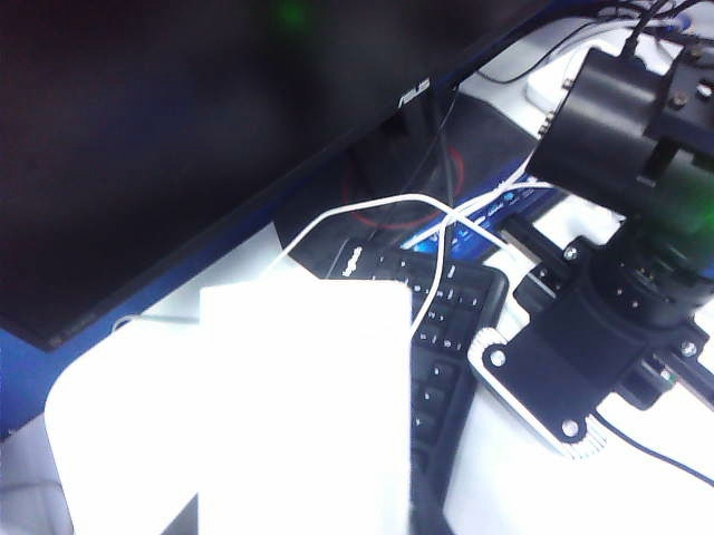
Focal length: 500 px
Q1. Less than 0.14 m between the lens and the surface at x=613, y=514?
A1. No

Q2. depth check: the surface at x=38, y=412 vs the surface at x=594, y=371, which is farther
Answer in a sentence.
A2. The surface at x=38, y=412 is the farther one.

Q3. Report the depth value at the surface at x=63, y=132. [m] Answer in a sentence.
A3. The camera is 0.251 m from the surface at x=63, y=132.

Q4. Please tell me the depth of the surface at x=136, y=222 as seen from the camera. [m] Answer in a sentence.
A4. The depth is 0.311 m.

Q5. Does the gap between the lens and the surface at x=78, y=116 exceed 0.4 m?
A5. No

Q6. i need the depth for the surface at x=533, y=236
[m] Answer in a sentence.
A6. I'd say 0.325 m.

